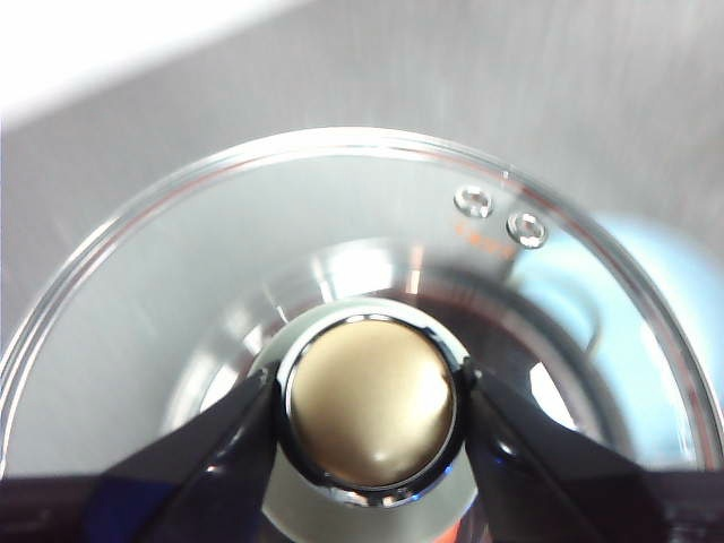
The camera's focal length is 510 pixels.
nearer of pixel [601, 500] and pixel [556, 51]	Pixel [601, 500].
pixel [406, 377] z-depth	108 mm.
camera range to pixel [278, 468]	116 mm.
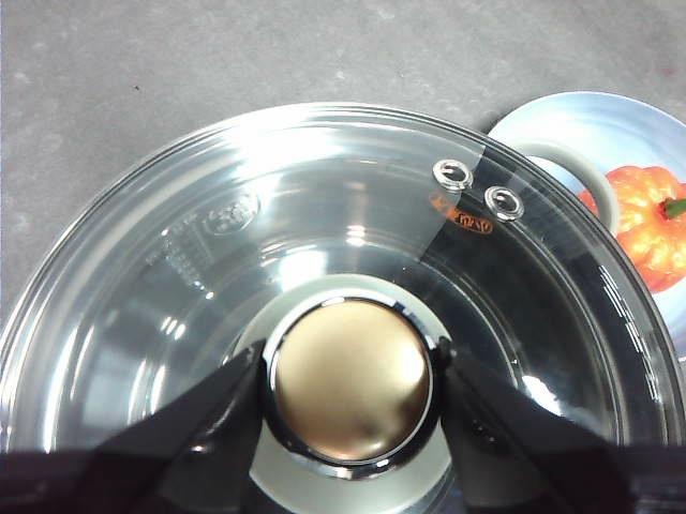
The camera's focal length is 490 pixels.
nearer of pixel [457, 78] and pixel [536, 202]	Pixel [536, 202].
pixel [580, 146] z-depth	373 mm.
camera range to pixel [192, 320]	215 mm.
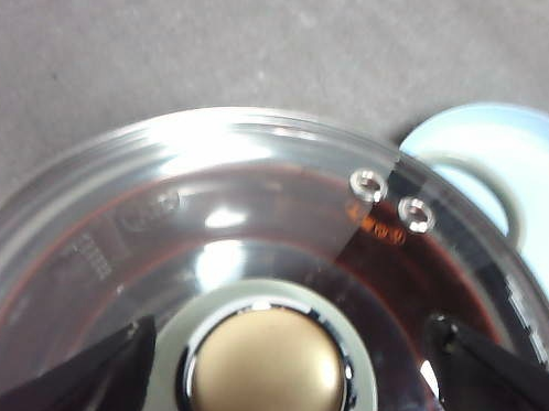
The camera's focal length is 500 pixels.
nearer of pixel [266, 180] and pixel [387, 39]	Pixel [266, 180].
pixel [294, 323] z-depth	135 mm.
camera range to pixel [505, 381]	91 mm.
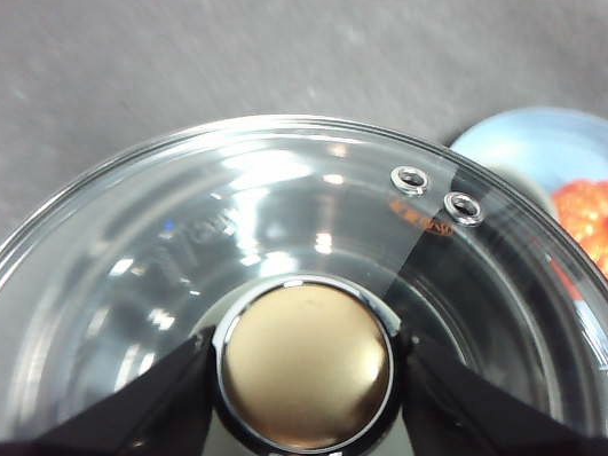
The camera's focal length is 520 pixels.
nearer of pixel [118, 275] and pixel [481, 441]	Pixel [481, 441].
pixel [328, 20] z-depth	482 mm.
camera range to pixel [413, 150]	193 mm.
